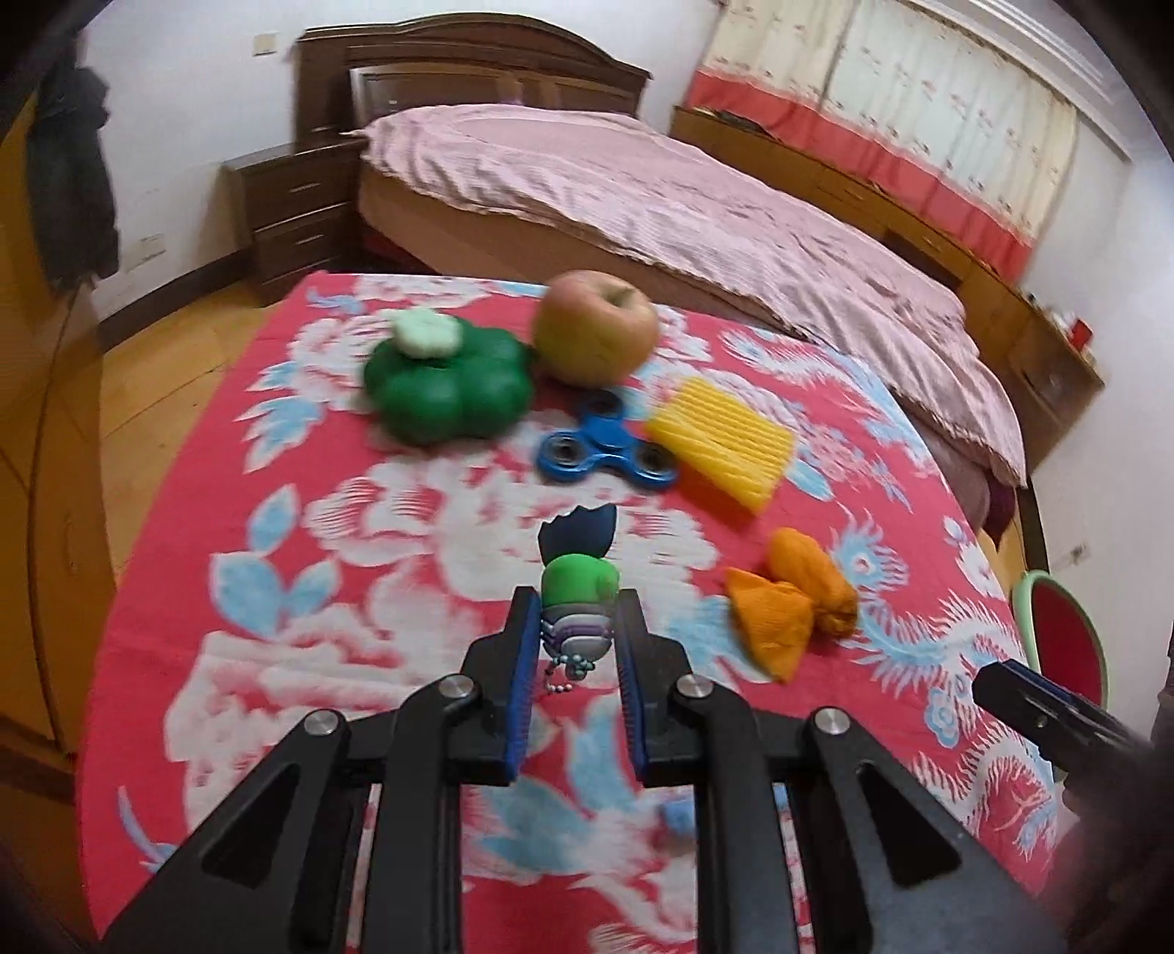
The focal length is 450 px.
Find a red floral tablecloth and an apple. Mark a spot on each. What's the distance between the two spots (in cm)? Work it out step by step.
Red floral tablecloth: at (367, 558), depth ≈ 16.9 cm
Apple: at (595, 326), depth ≈ 21.9 cm
Offset in the image plane ≈ 14.5 cm
Depth offset = 21.9 − 16.9 = 5.0 cm
Distance = √(offset in the image plane² + depth offset²) = √(14.5² + 5.0²) = 15.3 cm
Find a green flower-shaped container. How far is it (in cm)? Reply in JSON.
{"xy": [447, 386], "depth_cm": 20.5}
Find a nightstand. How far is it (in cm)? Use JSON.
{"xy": [294, 212], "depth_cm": 100.2}
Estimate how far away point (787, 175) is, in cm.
217.0
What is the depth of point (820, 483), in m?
0.258
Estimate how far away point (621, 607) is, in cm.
10.7
